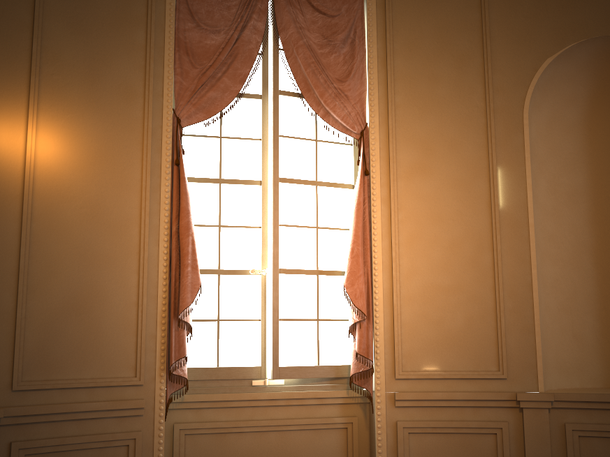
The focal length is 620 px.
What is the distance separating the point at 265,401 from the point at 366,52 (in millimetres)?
2535

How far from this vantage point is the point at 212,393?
3.96 meters

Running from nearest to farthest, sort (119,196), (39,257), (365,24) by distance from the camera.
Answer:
(39,257)
(119,196)
(365,24)

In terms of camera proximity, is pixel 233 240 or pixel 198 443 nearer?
pixel 198 443

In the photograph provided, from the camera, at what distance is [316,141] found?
4364 millimetres

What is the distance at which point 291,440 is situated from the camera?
4022 mm

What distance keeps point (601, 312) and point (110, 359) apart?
317cm

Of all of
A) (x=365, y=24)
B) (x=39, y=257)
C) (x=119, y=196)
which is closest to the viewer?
(x=39, y=257)

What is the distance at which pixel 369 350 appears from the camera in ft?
12.8

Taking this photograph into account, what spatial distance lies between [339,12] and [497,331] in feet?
7.90

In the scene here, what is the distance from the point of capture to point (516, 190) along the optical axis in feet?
13.2

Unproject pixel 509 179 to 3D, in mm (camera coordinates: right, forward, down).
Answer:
(1341, 4044, -320)

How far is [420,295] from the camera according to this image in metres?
4.02

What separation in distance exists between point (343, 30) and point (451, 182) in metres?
1.28

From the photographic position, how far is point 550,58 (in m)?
4.10

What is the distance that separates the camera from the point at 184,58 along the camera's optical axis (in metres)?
4.08

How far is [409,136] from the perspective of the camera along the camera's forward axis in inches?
166

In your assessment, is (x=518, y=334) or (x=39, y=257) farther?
(x=518, y=334)

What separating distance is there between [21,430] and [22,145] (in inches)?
61.1

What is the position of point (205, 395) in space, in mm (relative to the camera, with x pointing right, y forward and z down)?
(-636, 3925, 1069)

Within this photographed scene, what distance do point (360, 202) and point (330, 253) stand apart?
0.44 m

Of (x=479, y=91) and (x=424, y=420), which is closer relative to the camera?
(x=424, y=420)

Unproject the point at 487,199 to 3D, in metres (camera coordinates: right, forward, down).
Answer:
(1.20, 4.06, -0.19)
